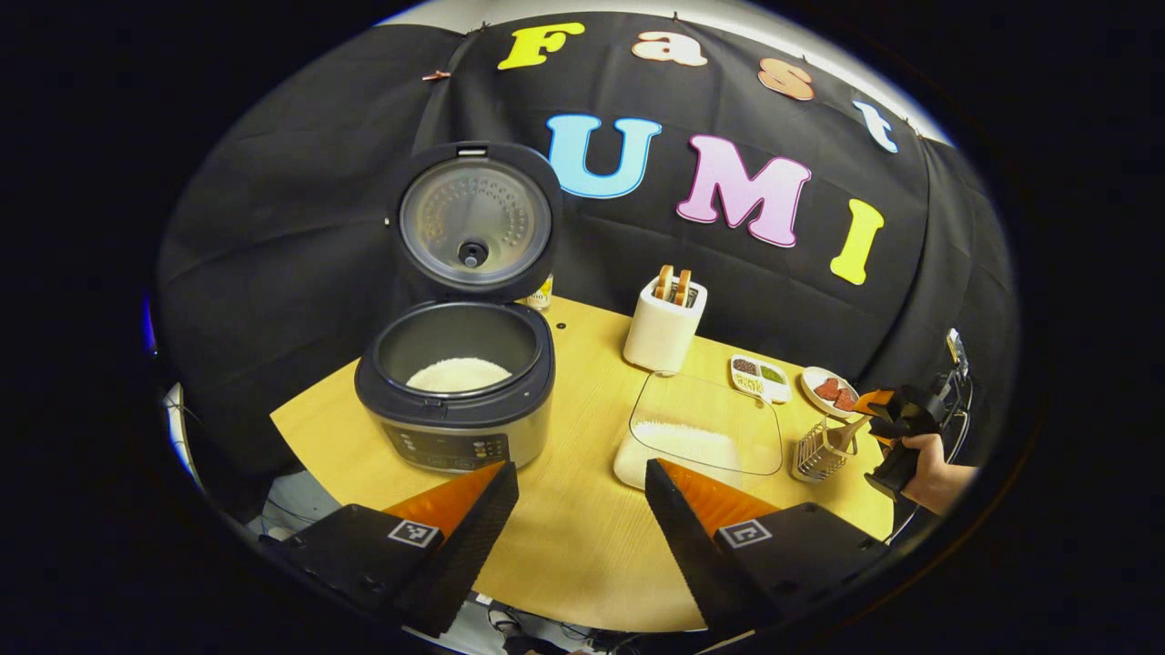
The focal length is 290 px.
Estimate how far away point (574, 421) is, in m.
0.43
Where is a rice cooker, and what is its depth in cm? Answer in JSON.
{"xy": [457, 392], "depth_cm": 24.2}
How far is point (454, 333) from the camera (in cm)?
39.5
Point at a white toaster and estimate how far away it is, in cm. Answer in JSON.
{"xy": [664, 320], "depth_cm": 50.6}
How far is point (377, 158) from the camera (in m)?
0.58
